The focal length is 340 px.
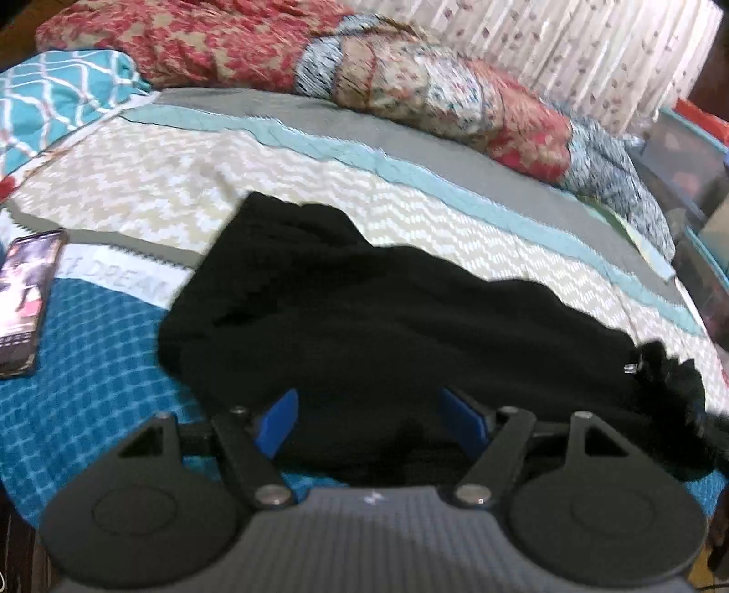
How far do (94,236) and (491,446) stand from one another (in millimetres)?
322

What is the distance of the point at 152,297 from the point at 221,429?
0.548 feet

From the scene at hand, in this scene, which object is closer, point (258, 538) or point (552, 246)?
point (258, 538)

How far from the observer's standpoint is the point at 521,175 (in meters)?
0.666

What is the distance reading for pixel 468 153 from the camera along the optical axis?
2.044 feet

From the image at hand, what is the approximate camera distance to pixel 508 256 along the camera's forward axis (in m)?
0.410

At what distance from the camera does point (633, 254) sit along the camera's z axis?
0.644 m

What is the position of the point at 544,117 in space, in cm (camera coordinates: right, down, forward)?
(38.8, -44.5, 60.9)

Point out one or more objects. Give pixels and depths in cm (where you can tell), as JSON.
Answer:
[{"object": "phone", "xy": [23, 301]}, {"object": "rolled patchwork quilt", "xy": [410, 82], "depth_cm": 55.0}, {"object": "teal pillow", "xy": [55, 96]}, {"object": "bedspread", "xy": [91, 365], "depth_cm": 15.0}]

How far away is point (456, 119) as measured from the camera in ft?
1.942

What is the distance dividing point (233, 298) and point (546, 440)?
0.565 feet

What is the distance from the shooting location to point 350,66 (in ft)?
1.737

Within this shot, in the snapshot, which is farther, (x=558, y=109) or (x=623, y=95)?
(x=623, y=95)

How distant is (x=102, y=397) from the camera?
5.55 inches

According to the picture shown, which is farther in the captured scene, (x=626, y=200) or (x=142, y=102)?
(x=626, y=200)

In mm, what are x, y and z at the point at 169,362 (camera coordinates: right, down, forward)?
(-114, 28, 164)

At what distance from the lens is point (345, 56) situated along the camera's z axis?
1.781 ft

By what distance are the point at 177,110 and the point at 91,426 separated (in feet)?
1.700
